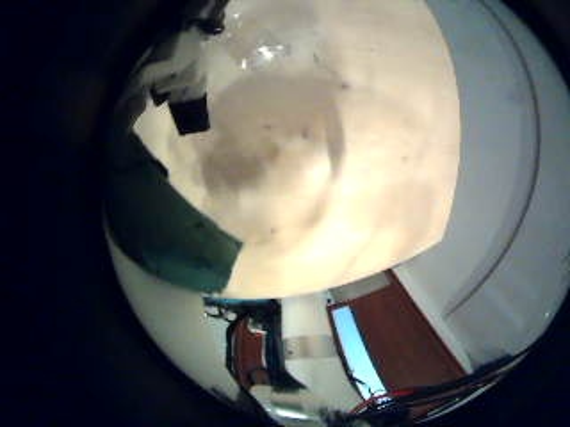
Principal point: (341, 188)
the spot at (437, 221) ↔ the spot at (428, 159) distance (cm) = 14
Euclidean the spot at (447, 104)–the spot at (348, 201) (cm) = 22
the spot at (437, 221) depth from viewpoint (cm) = 23
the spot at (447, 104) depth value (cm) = 15
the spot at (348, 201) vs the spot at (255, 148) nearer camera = spot at (255, 148)
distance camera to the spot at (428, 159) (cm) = 17
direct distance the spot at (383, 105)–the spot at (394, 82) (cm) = 4
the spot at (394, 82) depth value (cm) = 13
